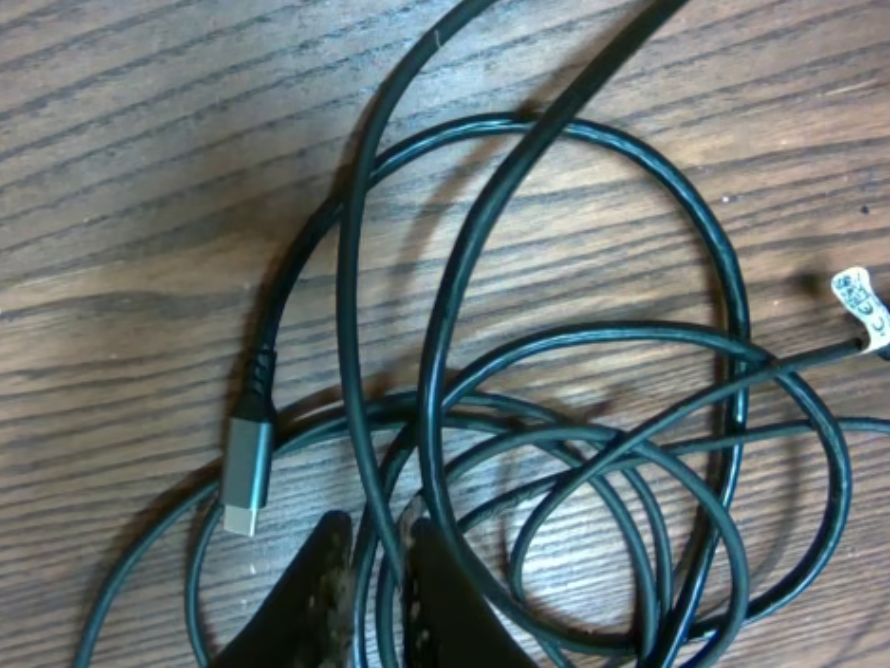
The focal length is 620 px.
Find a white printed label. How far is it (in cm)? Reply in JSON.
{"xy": [851, 281], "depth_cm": 14.1}
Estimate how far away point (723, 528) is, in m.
0.156
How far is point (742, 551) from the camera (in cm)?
15.7
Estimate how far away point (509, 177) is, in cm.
12.5
